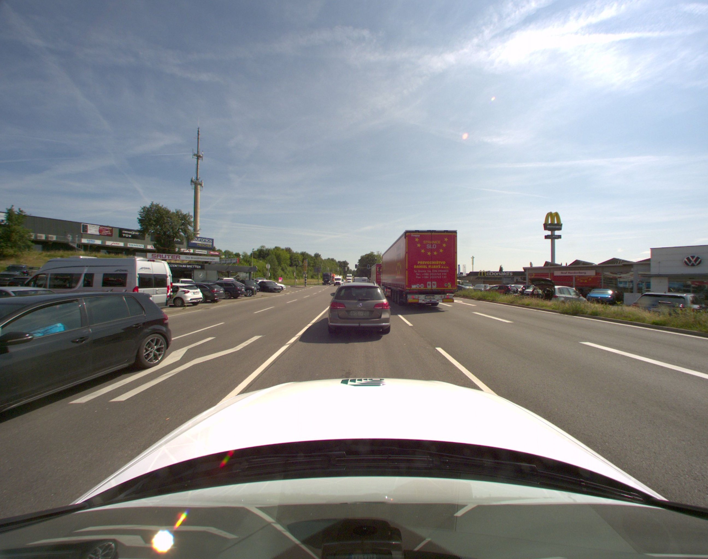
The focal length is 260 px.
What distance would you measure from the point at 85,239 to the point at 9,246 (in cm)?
1492

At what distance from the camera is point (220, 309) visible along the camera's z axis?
1515cm

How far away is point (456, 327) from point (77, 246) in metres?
81.4

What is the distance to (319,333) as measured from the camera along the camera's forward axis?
292 inches

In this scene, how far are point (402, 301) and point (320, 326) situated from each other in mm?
7674

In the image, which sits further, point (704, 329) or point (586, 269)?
point (586, 269)

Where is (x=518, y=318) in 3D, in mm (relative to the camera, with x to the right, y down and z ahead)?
(6184, 1547, 10280)

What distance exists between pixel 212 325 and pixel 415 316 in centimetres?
780

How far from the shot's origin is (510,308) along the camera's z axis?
13.6 m

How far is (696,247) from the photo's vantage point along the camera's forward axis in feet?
68.7

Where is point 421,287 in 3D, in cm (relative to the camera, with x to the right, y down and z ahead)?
(310, 47, 1308)

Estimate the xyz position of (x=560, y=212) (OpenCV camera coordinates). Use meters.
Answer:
(33.91, -10.86, 44.65)

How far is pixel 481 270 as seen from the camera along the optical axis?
2155 inches

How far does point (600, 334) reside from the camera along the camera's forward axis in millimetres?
7222

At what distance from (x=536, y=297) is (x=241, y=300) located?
2037cm

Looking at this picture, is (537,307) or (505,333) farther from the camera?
(537,307)

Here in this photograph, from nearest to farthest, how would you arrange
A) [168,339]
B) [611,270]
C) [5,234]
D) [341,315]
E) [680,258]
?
1. [168,339]
2. [341,315]
3. [680,258]
4. [611,270]
5. [5,234]

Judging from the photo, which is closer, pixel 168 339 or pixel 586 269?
pixel 168 339

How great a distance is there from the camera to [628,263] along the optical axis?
79.1ft

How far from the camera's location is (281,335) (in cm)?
747

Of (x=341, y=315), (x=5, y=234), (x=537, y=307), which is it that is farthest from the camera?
(x=5, y=234)

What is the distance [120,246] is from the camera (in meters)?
61.8

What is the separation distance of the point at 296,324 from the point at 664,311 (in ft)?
41.8
